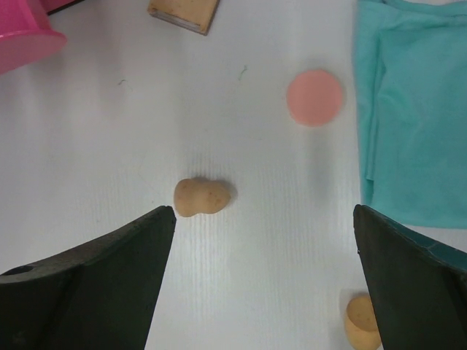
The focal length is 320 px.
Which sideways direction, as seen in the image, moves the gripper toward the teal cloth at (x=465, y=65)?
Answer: right
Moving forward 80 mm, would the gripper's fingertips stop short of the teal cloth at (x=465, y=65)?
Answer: Yes.
